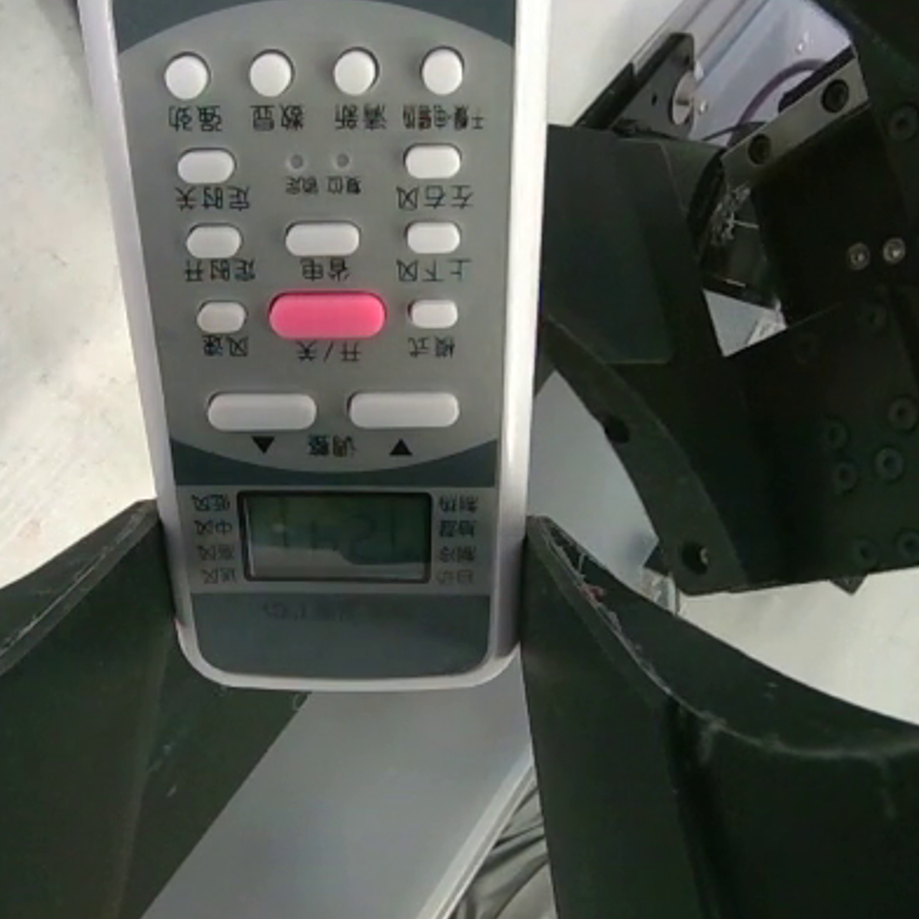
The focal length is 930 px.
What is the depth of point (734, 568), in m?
0.18
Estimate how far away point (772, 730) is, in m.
0.07
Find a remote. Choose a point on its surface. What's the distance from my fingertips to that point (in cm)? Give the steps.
Where the fingertips would meet: pixel (344, 531), depth ≈ 14.9 cm
Remote: pixel (315, 26), depth ≈ 10.2 cm
Ahead = object depth - fingertip depth = 10.2 - 14.9 = -4.7 cm
Right of the fingertips ≈ -0.2 cm
Down from the fingertips ≈ -6.2 cm
Distance = sqrt(ahead^2 + right^2 + down^2) = sqrt((-4.7)^2 + (-0.2)^2 + (-6.2)^2) = 7.8 cm
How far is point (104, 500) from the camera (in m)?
0.31
